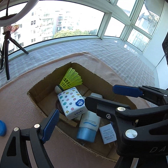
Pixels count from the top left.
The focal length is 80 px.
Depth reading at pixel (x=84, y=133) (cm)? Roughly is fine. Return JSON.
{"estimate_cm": 15}

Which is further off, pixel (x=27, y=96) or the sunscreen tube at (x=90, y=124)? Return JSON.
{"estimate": "pixel (x=27, y=96)"}

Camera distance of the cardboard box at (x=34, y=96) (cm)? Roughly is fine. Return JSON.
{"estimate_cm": 18}

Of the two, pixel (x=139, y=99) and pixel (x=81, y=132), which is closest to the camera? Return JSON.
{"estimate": "pixel (x=81, y=132)"}

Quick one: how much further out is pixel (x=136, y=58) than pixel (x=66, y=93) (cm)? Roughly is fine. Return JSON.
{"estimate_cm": 51}

